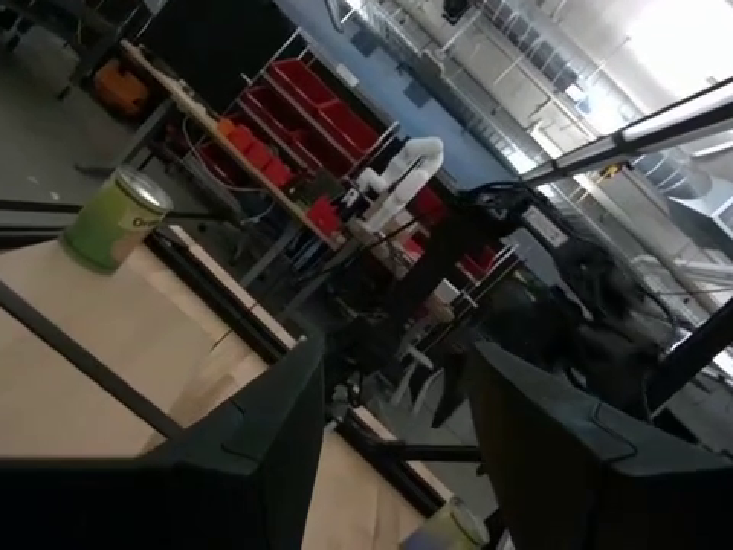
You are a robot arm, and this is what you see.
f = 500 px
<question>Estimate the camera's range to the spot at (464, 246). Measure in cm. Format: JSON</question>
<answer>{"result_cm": 74.9}</answer>
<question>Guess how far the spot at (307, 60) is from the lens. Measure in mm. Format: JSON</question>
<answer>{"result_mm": 3525}</answer>
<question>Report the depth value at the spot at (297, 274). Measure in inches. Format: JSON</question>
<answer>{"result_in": 135.4}</answer>
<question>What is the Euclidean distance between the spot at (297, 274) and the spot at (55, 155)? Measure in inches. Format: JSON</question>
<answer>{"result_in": 62.4}</answer>
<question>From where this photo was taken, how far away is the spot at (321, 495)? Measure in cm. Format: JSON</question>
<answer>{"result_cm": 60.9}</answer>
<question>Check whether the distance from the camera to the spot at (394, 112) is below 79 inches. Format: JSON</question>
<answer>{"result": false}</answer>
